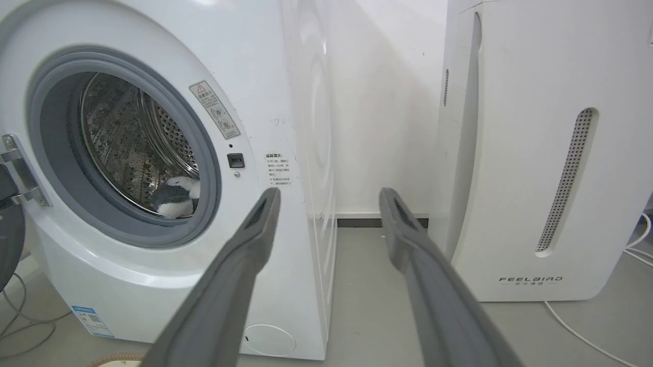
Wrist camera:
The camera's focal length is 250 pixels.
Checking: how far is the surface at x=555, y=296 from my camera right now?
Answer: Approx. 59.7cm.
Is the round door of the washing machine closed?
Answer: No, it's open.
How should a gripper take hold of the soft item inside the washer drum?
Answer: Pinch a fold and pull gently
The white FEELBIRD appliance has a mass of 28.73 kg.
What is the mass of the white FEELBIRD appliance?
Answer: The white FEELBIRD appliance has a mass of 28.73 kg.
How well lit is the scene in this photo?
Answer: The scene is brightly and fairly evenly lit, with the inside of the drum darker.
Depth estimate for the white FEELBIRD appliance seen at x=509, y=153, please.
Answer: Approx. 44.8cm.
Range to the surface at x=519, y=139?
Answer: Approx. 43.5cm.
